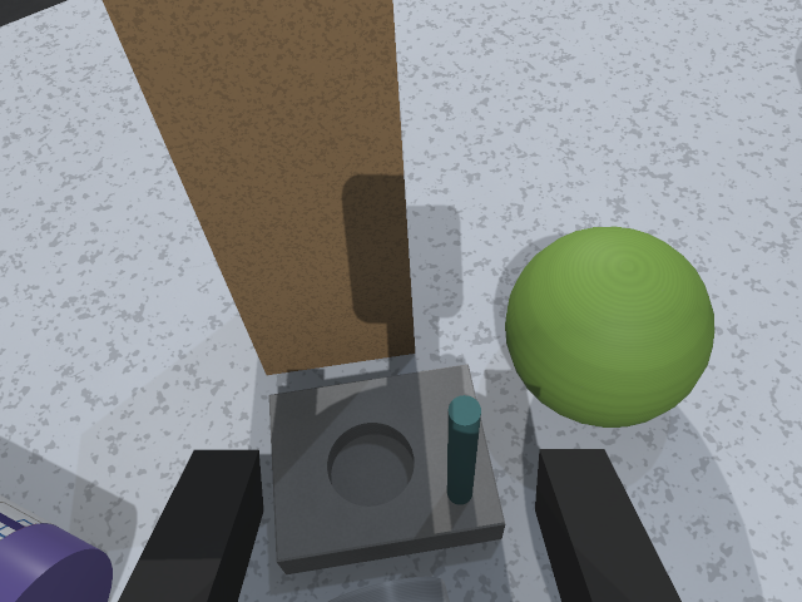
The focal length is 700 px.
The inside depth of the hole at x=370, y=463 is 0.8 centimetres.
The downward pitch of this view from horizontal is 56°.
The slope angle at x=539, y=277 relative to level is 50°.
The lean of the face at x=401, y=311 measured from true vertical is 0°.
